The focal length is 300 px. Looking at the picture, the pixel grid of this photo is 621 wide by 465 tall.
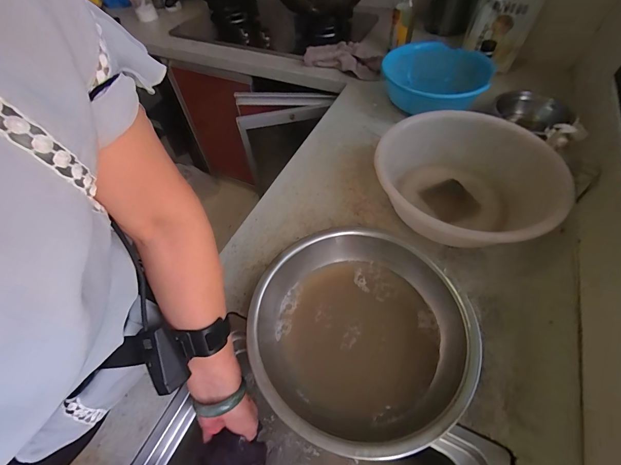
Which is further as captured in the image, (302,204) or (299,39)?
(299,39)

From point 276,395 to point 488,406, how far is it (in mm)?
284

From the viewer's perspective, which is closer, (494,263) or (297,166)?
(494,263)

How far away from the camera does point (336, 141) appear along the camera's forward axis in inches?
29.00

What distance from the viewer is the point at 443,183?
61.1 centimetres

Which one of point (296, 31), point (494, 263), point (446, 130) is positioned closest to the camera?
point (494, 263)

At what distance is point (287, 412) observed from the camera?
1.120 feet

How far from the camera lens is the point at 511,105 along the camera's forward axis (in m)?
0.743

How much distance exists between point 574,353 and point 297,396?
0.403 m

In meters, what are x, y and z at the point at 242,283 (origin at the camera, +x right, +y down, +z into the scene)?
(-0.120, 0.088, 0.517)

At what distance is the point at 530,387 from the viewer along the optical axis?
41.3 centimetres

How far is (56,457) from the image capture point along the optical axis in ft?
1.159

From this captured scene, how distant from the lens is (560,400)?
0.401 m

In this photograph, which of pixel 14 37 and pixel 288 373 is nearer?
pixel 14 37

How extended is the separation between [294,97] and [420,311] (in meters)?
0.809

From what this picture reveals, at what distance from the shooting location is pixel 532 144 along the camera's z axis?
55.6 centimetres

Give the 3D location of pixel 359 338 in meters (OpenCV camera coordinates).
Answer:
(0.072, 0.155, 0.435)

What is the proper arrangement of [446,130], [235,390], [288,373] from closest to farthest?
[235,390]
[288,373]
[446,130]

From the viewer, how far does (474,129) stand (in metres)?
0.600

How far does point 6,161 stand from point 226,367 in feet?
1.007

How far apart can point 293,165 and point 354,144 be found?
15.9 cm

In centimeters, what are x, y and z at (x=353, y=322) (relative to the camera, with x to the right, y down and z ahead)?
(6.4, 13.6, 44.7)

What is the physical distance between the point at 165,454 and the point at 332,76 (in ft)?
3.244
